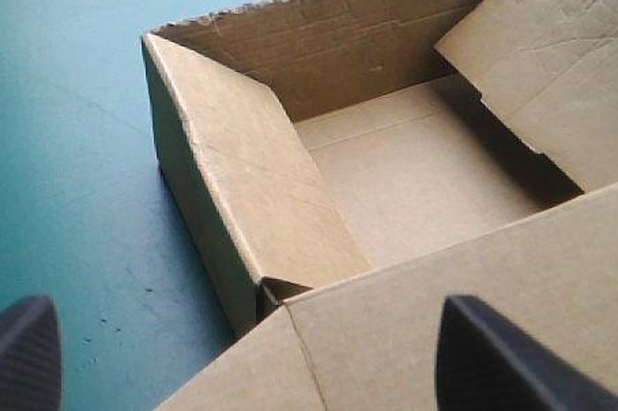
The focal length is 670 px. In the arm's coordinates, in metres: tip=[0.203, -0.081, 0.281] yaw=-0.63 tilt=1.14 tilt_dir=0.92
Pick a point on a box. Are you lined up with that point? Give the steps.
Box: at (417, 159)
Spot straight below the gripper: below the image
Gap right in the image: about 0.123 m
Gap up in the image: about 0.257 m
Image right, in the arm's axes = (cos(yaw), sin(yaw)) = (cos(-0.63), sin(-0.63)) = (0.808, -0.589)
Image up, in the arm's axes = (-sin(yaw), cos(yaw)) = (0.589, 0.808)
Move = gap right * image right + gap up * image up = 0.123 * (0.808, -0.589) + 0.257 * (0.589, 0.808) = (0.251, 0.135) m
Target = tip + move = (0.203, -0.081) + (0.251, 0.135) = (0.454, 0.054) m
Distance to move = sqrt(0.251^2 + 0.135^2) = 0.285 m
Lined up (within 0.02 m)? 0.285 >= 0.02, so no
